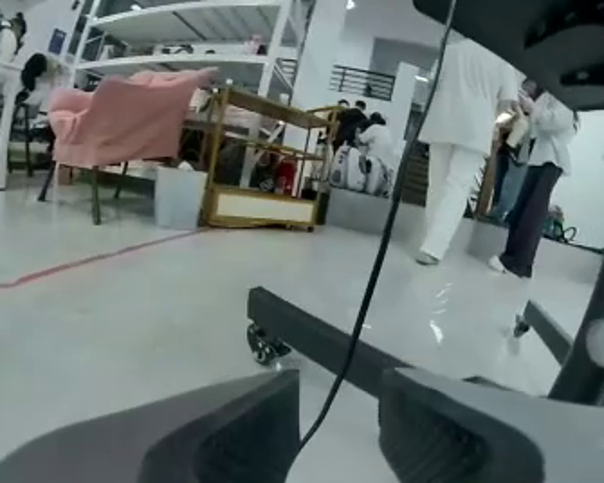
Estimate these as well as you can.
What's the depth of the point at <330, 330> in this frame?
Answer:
About 34.4 cm.
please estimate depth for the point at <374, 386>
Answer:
The camera is 27.0 cm from the point at <374, 386>.
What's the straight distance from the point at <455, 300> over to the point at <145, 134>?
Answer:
About 154.1 cm, straight-line.
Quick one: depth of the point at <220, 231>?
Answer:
Around 132.6 cm.
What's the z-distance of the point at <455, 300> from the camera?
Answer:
It's 89.7 cm away.
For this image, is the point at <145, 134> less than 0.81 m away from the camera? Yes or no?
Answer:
no
